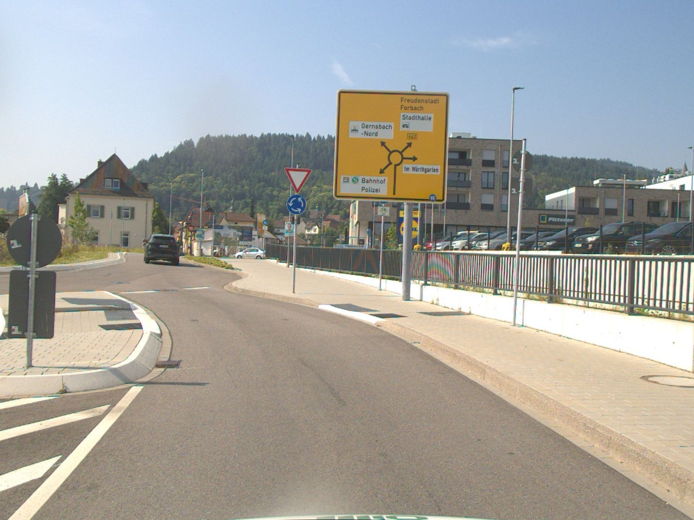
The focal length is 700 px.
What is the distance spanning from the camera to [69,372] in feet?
24.9

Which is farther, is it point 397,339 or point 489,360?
point 397,339

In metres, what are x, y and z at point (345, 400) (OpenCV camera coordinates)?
(-0.01, 1.33, 6.97)

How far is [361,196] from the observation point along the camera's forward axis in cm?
1942

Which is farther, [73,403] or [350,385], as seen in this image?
[350,385]

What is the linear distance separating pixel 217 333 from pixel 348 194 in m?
8.35

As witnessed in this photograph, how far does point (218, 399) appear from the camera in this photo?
7.10m

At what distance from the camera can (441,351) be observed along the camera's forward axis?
1035 centimetres

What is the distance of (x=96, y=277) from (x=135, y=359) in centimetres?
1884

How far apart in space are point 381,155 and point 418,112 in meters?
1.51

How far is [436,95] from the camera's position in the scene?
63.3ft

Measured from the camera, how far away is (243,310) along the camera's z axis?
639 inches

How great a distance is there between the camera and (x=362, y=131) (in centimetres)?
1938

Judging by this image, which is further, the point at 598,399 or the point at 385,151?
the point at 385,151

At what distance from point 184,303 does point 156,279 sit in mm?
9856

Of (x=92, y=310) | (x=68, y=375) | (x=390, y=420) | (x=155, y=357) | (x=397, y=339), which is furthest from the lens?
(x=92, y=310)

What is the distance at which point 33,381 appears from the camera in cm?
729

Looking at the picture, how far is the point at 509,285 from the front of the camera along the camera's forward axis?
14.4 metres

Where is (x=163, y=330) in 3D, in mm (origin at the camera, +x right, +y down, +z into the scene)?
(-3245, 1194, 12337)

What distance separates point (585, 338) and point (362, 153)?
974 centimetres

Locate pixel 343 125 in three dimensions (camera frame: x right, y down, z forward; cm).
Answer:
(-10, -357, 1939)

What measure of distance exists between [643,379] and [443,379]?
2190mm

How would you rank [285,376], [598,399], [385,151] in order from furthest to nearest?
[385,151] → [285,376] → [598,399]
